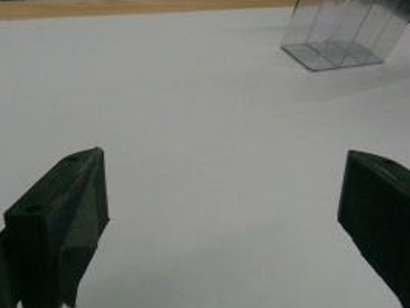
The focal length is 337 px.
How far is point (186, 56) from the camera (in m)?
0.338
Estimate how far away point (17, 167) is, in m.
0.202
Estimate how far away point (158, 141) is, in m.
0.240
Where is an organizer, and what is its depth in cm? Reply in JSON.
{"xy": [353, 19], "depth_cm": 32.9}
